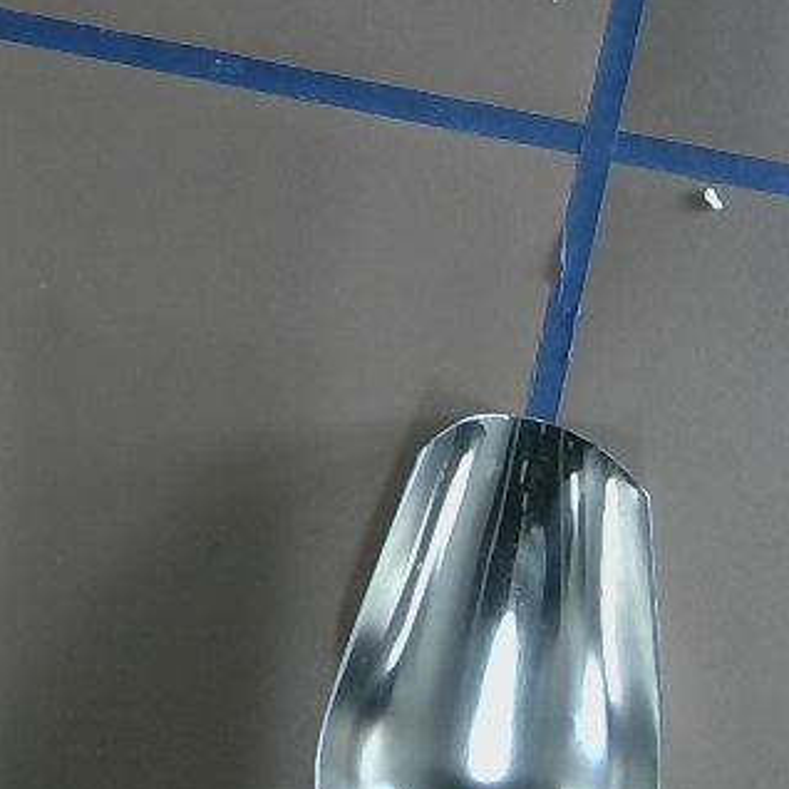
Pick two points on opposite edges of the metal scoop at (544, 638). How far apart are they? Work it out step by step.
Real size ≈ 9.0 cm
Endpoints: (351, 638), (653, 638)
Size in the image = 653 - 351 = 302 px
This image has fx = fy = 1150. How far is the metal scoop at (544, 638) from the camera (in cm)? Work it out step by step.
Depth = focal length × real size / size in the image = 1150 × 9.0 / 302 = 34.3 cm
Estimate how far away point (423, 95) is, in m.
0.361
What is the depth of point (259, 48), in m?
0.363
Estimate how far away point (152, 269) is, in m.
0.363
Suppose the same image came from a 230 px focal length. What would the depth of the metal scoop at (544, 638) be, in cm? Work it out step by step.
Depth = focal length × real size / size in the image = 230 × 9.0 / 302 = 6.9 cm
